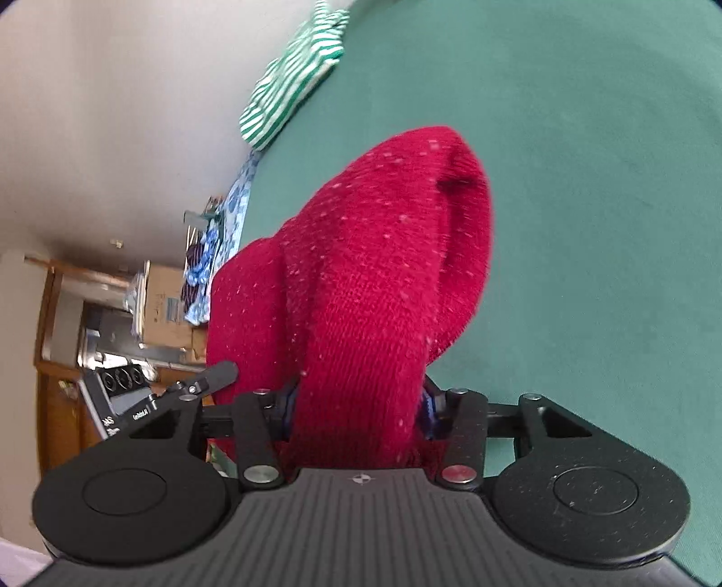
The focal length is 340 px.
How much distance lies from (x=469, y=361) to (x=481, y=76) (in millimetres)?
169

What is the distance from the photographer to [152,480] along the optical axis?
1.89 inches

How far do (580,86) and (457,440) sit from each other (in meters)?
0.161

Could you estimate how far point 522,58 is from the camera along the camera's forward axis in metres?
0.139

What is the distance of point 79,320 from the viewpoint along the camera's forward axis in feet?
7.327

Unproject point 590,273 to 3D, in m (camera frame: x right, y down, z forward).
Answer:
(0.086, -0.010, 0.106)

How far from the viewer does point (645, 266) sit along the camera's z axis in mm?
87

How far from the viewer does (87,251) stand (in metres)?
1.530

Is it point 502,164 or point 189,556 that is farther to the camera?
point 502,164

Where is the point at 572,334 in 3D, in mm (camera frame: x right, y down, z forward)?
(79, 13, 109)

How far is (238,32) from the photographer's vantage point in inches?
18.75

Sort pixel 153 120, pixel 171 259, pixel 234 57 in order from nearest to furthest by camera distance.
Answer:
pixel 234 57 → pixel 153 120 → pixel 171 259

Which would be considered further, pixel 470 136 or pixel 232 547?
pixel 470 136

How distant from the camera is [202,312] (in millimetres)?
900

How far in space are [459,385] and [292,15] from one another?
672mm

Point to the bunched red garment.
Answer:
(370, 280)

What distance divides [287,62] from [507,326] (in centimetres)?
52.2

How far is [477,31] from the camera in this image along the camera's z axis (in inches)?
6.74
